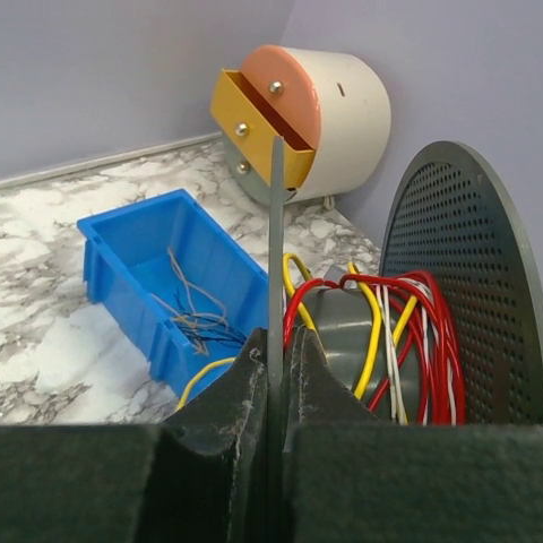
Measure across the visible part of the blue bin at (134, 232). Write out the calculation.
True span ≈ 17.2 cm
Edge pixels: (117, 321), (225, 232)
Span in pixels = √((225 - 117)² + (321 - 232)²) = 140 px
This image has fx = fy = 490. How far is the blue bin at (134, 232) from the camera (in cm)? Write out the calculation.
Distance from the camera = focal length · true span / span in pixels = 490 · 17.2 / 140 = 60.2 cm
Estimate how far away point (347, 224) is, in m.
0.93
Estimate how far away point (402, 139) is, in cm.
85.2
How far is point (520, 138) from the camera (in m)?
0.72
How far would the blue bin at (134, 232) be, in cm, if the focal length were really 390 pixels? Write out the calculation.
Distance from the camera = focal length · true span / span in pixels = 390 · 17.2 / 140 = 47.9 cm
